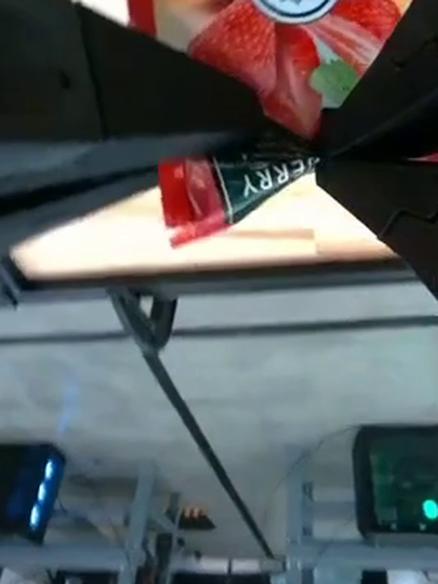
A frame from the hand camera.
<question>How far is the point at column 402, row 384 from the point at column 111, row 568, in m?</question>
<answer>2.11 m.</answer>
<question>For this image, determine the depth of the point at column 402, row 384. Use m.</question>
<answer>2.48 m.</answer>
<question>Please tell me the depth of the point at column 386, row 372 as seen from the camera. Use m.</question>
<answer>2.41 m.</answer>
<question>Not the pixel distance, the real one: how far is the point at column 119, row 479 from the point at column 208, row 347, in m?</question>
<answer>1.91 m.</answer>
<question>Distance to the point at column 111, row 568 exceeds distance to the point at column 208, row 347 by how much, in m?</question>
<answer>1.05 m.</answer>
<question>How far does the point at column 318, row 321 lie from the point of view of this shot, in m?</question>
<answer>2.14 m.</answer>
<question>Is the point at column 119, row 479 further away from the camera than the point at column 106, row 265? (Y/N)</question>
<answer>Y.</answer>
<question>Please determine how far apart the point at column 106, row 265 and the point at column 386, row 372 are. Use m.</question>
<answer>2.11 m.</answer>
